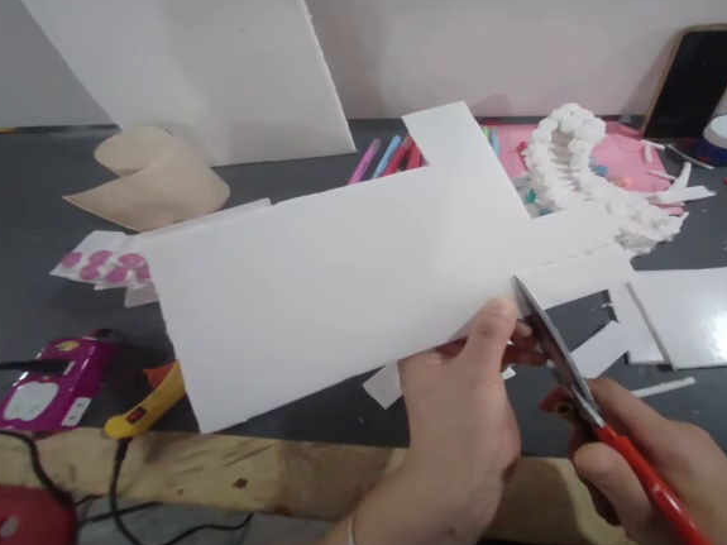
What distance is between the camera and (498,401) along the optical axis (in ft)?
0.677

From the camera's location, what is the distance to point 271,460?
0.382 metres

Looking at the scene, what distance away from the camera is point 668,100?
410 millimetres

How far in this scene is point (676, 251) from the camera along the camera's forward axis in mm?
378

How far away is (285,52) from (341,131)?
0.422ft

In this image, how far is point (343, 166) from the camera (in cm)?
62.8

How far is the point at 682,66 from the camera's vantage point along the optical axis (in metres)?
0.374

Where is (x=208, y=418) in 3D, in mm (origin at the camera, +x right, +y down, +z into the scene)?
(-81, 103, 257)

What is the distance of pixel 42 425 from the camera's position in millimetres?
425

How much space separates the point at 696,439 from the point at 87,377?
480 mm

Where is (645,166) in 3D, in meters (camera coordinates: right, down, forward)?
(0.347, -0.172, 0.439)

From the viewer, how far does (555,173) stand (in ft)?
1.150

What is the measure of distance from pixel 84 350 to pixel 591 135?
545 mm

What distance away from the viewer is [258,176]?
63.1 centimetres

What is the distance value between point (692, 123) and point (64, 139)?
928 millimetres

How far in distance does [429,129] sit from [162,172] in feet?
1.123

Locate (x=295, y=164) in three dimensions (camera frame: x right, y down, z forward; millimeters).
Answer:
(-99, -219, 619)
